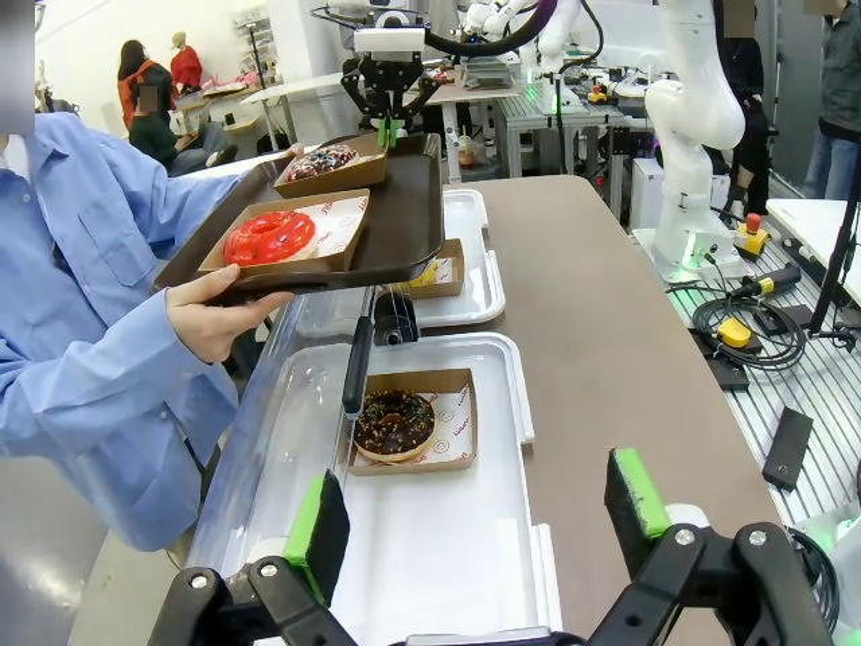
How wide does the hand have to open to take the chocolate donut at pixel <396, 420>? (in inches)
approx. 3.3 inches
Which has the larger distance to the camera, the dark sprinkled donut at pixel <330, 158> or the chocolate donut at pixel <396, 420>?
the dark sprinkled donut
